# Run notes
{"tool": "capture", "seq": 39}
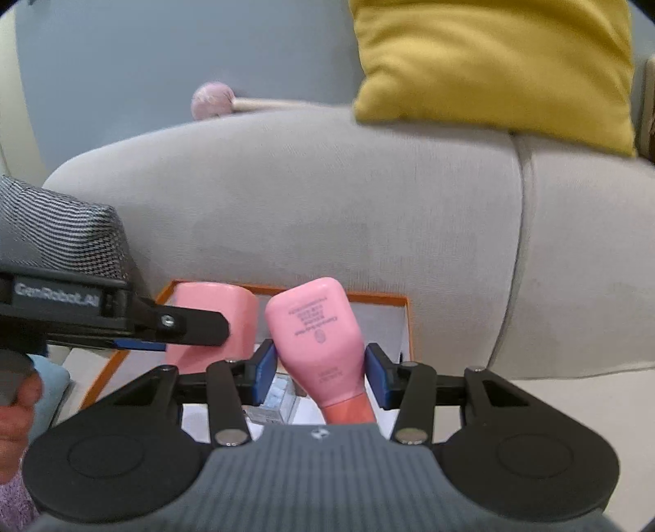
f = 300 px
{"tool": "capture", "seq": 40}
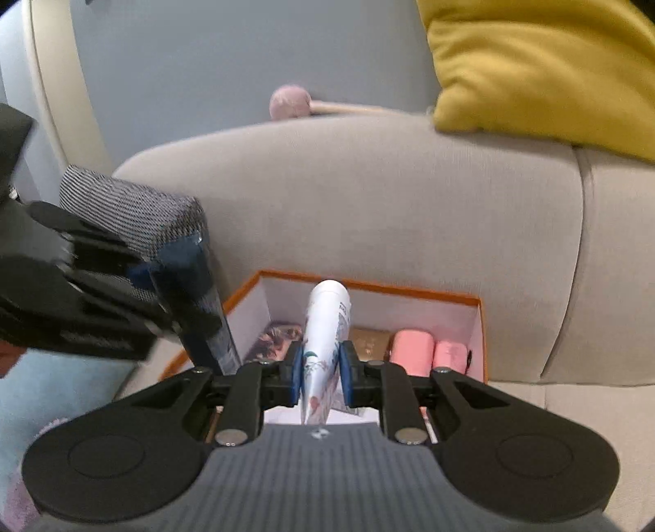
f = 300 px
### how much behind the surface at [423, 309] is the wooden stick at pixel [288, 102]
4.2 inches

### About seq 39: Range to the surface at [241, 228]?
12.9 inches

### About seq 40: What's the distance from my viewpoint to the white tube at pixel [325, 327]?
5.4 inches

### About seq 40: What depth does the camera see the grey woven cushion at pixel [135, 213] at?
13.7 inches

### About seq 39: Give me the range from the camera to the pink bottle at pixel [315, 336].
4.9 inches

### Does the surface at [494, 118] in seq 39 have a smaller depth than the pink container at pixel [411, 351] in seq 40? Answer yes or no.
yes

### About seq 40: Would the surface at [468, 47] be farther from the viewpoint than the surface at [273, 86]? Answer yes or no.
no

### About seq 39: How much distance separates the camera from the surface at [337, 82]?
14.0 inches

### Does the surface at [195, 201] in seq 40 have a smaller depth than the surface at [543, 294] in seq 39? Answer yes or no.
no

